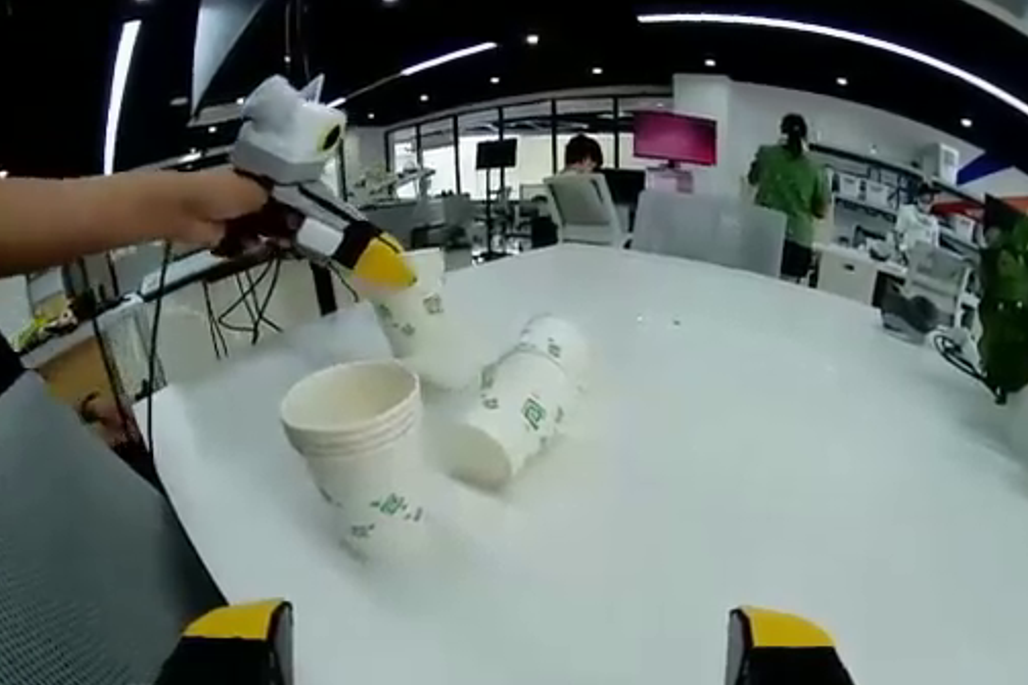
> what is distance of the white paper cup located at [511, 424] to the camera
10.8 in
> How much does the white paper cup located at [511, 424] measure along its longest side?
4.0 in
> teleop here, will the white paper cup located at [511, 424] fit between the pads at 1.7 in open?
No
